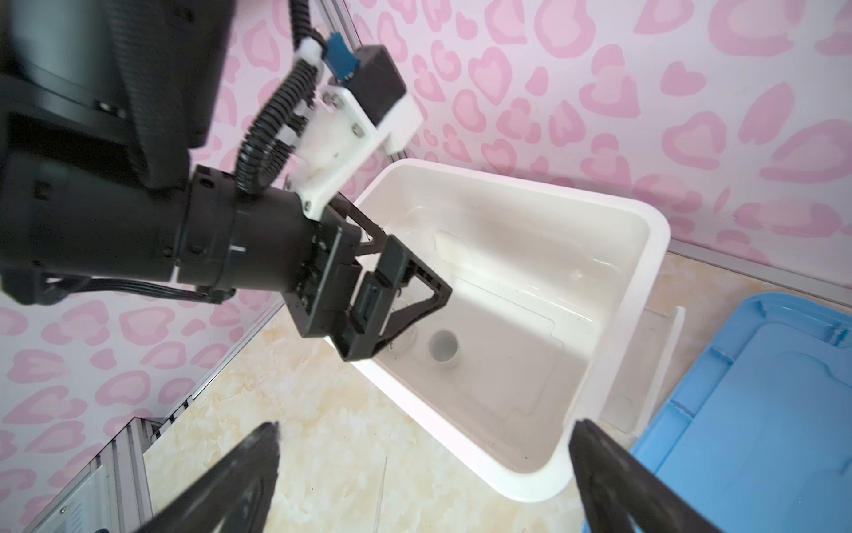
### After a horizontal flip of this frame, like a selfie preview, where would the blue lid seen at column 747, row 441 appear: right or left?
Left

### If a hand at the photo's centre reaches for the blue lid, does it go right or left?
Right

